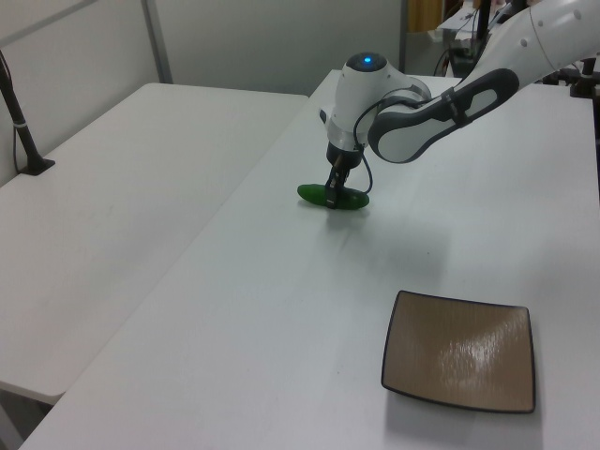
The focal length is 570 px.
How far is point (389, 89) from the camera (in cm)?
103.2
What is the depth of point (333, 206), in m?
1.263
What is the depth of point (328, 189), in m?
1.184
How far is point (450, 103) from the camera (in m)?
0.926
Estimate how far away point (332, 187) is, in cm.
116.9
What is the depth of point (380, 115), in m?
1.003
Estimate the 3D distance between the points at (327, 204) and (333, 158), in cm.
13.1
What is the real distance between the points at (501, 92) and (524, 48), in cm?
7.3
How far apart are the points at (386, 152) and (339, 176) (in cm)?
19.9
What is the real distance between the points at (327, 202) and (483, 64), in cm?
45.9
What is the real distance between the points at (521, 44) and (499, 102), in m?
0.092
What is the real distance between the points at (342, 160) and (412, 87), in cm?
20.5
